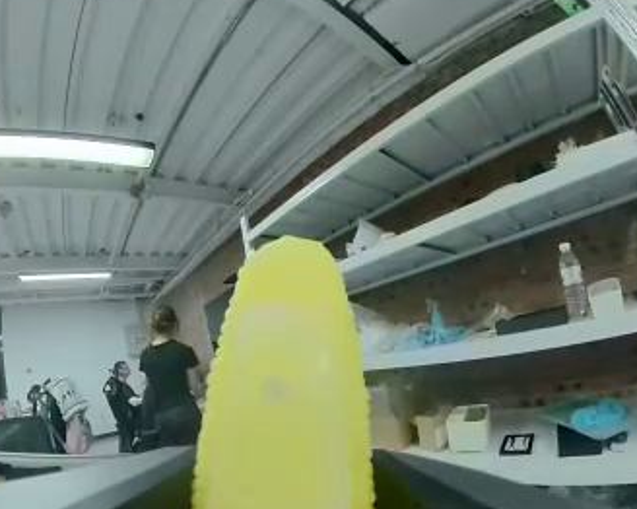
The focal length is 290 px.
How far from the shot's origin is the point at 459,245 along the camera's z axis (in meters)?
1.289

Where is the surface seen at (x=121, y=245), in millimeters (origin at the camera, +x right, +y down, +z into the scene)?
(-2519, -190, 3320)

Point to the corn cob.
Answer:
(276, 476)

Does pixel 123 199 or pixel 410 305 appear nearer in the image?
pixel 410 305

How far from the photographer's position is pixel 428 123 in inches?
42.05

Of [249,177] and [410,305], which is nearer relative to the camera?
[410,305]

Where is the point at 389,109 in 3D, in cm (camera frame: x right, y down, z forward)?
(44.8, -91.3, 179.7)

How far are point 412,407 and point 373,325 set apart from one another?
38.6 centimetres

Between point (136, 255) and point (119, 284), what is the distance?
2.658 ft

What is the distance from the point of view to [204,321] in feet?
11.814

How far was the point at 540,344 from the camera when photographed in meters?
0.684

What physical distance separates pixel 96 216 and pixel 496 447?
3.710m

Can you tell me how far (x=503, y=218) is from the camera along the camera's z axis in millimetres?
991

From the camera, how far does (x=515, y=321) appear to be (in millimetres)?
779

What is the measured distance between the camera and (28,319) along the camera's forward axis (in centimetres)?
354.8

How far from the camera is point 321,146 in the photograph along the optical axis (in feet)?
6.982

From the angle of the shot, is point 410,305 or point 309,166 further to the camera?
point 309,166

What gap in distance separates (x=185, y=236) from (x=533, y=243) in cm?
370.7
